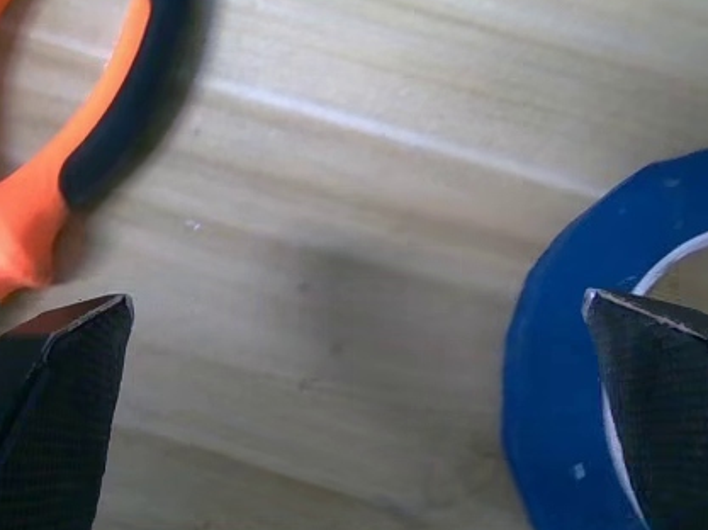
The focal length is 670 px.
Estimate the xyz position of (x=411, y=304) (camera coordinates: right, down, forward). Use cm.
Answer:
(1.3, 0.9, 14.9)

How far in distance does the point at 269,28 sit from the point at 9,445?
0.412ft

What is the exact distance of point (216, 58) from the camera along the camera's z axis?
0.512ft

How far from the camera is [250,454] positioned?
137 mm

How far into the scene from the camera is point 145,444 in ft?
0.442

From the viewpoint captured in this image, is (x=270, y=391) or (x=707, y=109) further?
(x=707, y=109)

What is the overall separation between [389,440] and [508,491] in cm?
2.7

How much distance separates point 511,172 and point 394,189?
0.091 ft

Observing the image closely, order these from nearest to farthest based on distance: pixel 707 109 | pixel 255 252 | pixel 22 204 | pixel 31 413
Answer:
1. pixel 31 413
2. pixel 22 204
3. pixel 255 252
4. pixel 707 109

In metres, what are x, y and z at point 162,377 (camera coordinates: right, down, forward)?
(-0.040, 0.024, 0.138)

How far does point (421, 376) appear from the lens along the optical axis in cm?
14.6

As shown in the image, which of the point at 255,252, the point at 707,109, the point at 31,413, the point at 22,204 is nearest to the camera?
the point at 31,413

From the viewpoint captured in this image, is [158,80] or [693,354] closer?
[693,354]

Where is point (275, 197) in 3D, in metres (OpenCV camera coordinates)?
(-0.018, -0.015, 0.150)

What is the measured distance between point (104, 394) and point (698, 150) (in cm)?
14.4

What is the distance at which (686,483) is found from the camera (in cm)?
8.0

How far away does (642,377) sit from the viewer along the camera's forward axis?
0.092 metres

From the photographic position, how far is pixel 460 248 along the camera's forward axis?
0.153m

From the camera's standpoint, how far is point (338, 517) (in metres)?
0.137

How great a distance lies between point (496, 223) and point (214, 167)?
0.065 metres

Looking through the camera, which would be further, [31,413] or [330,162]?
[330,162]

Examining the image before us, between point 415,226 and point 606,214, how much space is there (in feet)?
0.137

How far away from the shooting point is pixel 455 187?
15.6 centimetres
